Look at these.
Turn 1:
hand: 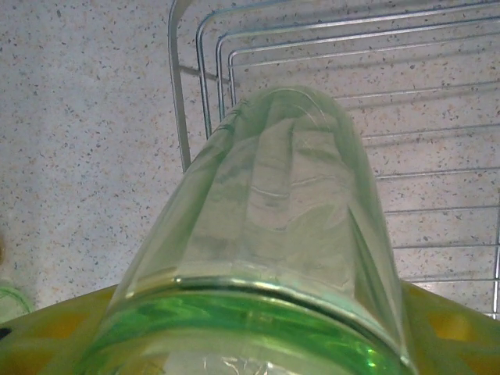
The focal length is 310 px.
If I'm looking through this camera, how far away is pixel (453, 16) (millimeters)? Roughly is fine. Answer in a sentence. In this image, the depth of pixel (453, 16) is roughly 224 millimeters.
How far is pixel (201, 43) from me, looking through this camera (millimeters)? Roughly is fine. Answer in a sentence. Judging by eye, pixel (201, 43) is 243 millimeters from the camera.
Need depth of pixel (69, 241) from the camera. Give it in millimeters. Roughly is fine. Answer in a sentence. Relative to the camera, pixel (69, 241) sits at a depth of 292 millimeters.
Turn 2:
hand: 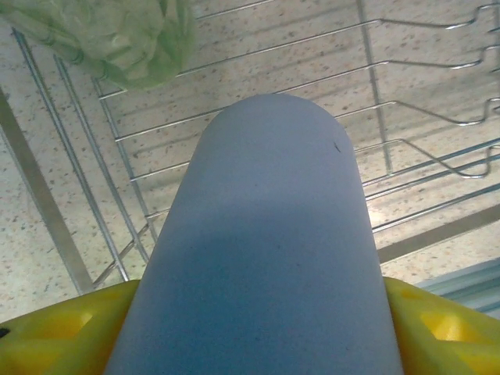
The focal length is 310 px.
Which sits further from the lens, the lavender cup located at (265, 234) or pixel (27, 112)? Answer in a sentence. Between pixel (27, 112) and the lavender cup located at (265, 234), the more distant from the lens is pixel (27, 112).
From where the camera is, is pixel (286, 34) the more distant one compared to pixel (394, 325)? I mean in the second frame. yep
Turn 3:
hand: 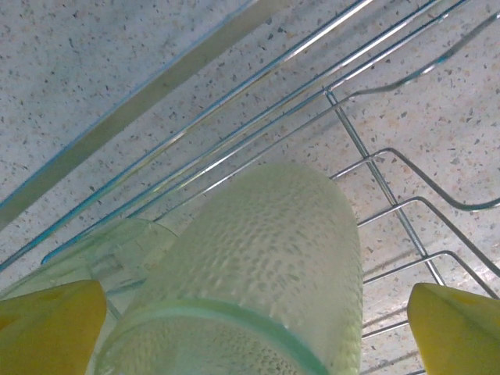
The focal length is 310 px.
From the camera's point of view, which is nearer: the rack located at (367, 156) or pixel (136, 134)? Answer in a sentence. Of the rack located at (367, 156) and pixel (136, 134), the shallower in depth is the rack located at (367, 156).
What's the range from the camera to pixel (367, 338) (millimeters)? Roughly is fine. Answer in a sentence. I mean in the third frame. The distance from the camera to pixel (367, 338) comes out to 200 millimeters.
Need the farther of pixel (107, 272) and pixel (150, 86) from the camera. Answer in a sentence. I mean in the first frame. Of pixel (107, 272) and pixel (150, 86), the camera is farther from pixel (107, 272).
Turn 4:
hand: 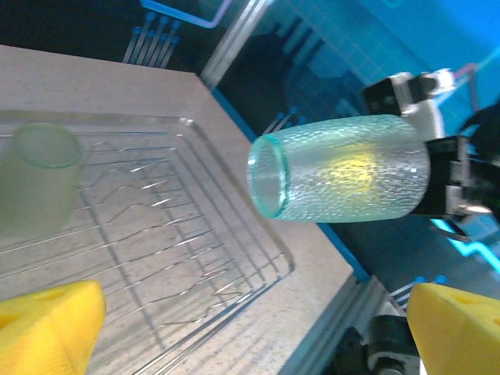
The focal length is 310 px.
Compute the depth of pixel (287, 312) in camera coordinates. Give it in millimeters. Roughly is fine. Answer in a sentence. Looking through the camera, pixel (287, 312) is about 523 millimeters away.
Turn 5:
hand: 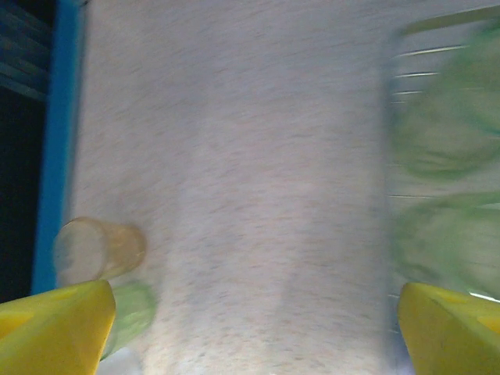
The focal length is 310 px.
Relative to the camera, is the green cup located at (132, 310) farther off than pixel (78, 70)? nope
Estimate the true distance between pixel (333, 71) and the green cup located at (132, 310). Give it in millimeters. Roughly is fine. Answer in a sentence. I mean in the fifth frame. Pixel (333, 71) and the green cup located at (132, 310) sit about 353 millimeters from each other.
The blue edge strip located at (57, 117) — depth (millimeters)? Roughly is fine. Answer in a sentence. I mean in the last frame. The distance between the lens and the blue edge strip located at (57, 117) is 473 millimeters.
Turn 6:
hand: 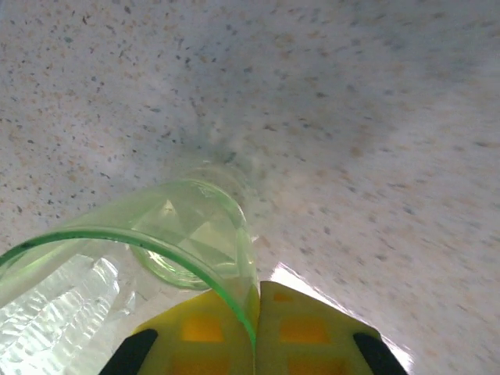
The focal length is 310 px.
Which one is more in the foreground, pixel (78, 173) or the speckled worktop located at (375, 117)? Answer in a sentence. For pixel (78, 173) versus the speckled worktop located at (375, 117), closer to the camera is the speckled worktop located at (375, 117).
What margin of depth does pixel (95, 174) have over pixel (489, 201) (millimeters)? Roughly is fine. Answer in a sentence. The range offset of pixel (95, 174) beyond pixel (489, 201) is 33 millimeters.
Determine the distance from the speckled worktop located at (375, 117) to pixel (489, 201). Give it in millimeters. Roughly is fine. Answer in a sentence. The distance from the speckled worktop located at (375, 117) to pixel (489, 201) is 61 millimeters.
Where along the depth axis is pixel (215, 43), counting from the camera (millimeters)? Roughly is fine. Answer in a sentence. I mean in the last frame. Pixel (215, 43) sits 131 millimeters from the camera.
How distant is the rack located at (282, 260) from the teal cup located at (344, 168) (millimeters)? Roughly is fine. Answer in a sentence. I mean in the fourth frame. The teal cup located at (344, 168) and the rack located at (282, 260) sit about 452 millimeters from each other.
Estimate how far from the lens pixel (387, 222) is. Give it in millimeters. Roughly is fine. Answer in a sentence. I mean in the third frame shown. Pixel (387, 222) sits 184 millimeters from the camera.
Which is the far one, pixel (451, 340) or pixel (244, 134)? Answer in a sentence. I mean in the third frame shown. Given pixel (451, 340) and pixel (244, 134), the farther one from the lens is pixel (244, 134).
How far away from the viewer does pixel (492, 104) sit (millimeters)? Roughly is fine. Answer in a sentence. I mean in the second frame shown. The range from the camera to pixel (492, 104) is 277 millimeters.
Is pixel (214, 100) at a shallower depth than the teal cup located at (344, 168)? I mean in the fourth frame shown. nope
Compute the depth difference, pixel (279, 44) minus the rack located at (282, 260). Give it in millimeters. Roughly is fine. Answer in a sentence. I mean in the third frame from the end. The additional distance from the camera to pixel (279, 44), beyond the rack located at (282, 260), is 202 millimeters.
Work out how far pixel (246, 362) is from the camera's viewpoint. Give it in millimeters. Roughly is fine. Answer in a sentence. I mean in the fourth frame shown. The range from the camera to pixel (246, 362) is 420 millimeters.
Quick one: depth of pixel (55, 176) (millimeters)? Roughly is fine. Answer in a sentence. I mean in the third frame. The depth at pixel (55, 176) is 232 millimeters.
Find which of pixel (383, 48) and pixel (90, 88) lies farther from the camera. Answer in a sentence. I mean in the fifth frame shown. Between pixel (383, 48) and pixel (90, 88), the object deeper in the scene is pixel (90, 88).
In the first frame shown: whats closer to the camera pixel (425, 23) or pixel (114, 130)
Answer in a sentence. Of pixel (425, 23) and pixel (114, 130), the lower depth value goes to pixel (425, 23).
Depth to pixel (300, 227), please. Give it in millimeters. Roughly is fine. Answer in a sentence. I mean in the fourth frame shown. Relative to the camera, pixel (300, 227) sits at a depth of 714 millimeters.
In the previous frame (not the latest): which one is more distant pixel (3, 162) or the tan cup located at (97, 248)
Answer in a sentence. Depth comparison of pixel (3, 162) and the tan cup located at (97, 248): the farther is pixel (3, 162).
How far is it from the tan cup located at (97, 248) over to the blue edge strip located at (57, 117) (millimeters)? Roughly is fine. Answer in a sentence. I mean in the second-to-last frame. The actual distance between the tan cup located at (97, 248) and the blue edge strip located at (57, 117) is close to 275 millimeters.
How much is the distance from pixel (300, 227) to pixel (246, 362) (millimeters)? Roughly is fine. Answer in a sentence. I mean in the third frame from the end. Between pixel (300, 227) and pixel (246, 362), the distance is 353 millimeters.
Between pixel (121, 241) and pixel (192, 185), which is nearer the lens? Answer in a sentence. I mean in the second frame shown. The nearer to the camera, of pixel (192, 185) and pixel (121, 241), is pixel (192, 185).
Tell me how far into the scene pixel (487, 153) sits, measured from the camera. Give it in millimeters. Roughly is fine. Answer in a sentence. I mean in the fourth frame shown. Seen from the camera, pixel (487, 153) lies at a depth of 273 millimeters.
